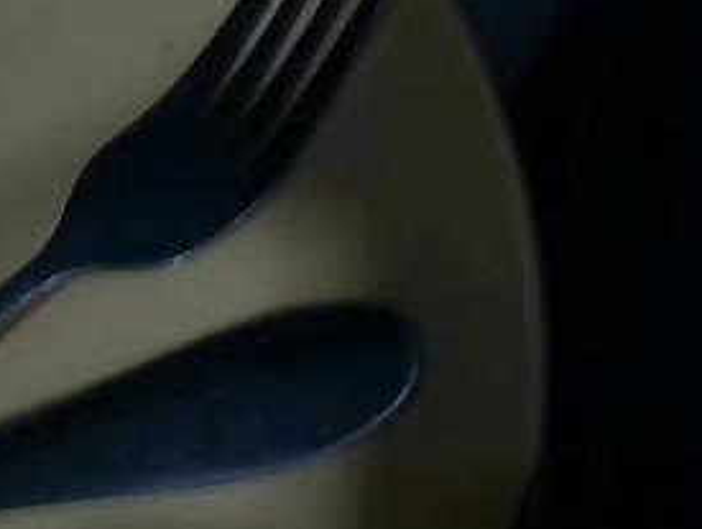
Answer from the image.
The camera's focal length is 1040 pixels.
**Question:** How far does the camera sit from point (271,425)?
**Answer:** 11.9cm

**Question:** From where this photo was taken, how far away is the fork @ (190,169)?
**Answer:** 13.2cm

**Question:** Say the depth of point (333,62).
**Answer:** 12.7cm

